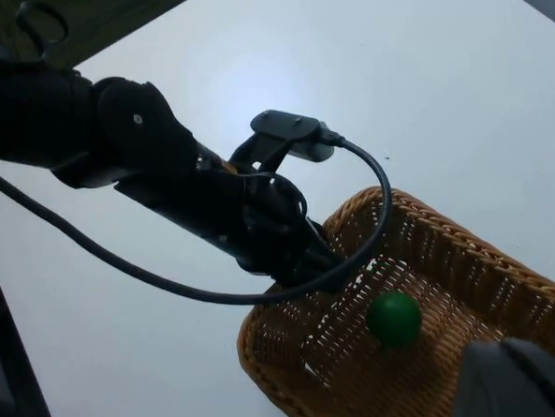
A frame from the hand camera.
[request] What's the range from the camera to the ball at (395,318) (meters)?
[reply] Approximately 0.480 m.
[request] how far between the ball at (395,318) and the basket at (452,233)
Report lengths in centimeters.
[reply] Somewhere around 8.5 cm.
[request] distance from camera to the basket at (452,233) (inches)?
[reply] It's about 18.6 in away.
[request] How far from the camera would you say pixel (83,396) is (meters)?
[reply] I'd estimate 0.557 m.
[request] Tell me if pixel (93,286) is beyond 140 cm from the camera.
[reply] no
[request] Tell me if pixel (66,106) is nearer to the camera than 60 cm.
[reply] yes
